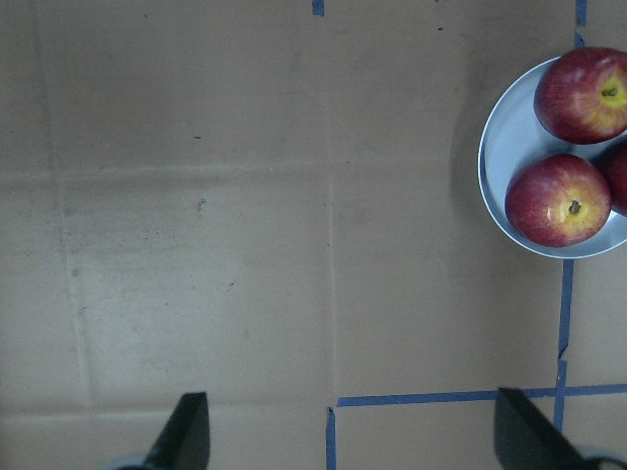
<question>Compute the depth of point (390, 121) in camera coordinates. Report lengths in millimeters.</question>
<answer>About 432 millimeters.</answer>
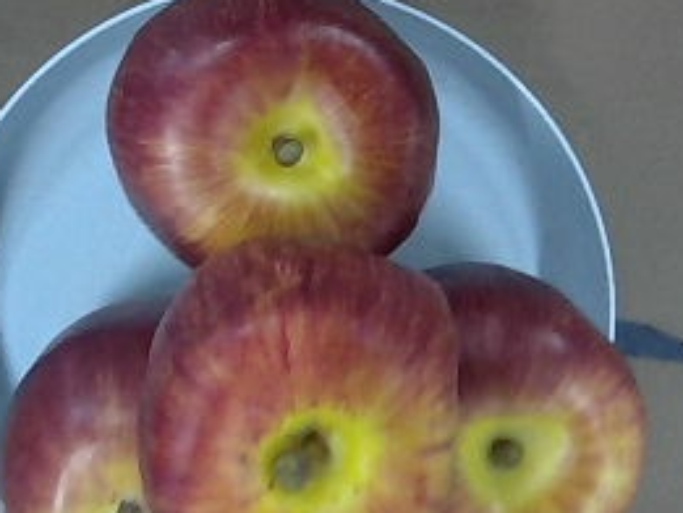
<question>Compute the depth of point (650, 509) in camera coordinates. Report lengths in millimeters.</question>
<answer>About 370 millimeters.</answer>
